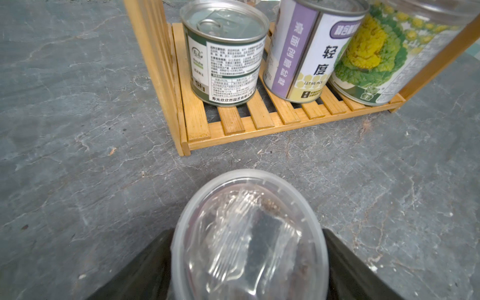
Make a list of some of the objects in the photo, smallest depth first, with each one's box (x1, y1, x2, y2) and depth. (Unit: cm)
green and white can: [180, 0, 269, 106]; 12.2 cm
purple and white can: [263, 0, 369, 103]; 13.8 cm
can with yellow flowers: [330, 0, 480, 106]; 14.9 cm
wooden slatted rack: [124, 0, 480, 156]; 18.5 cm

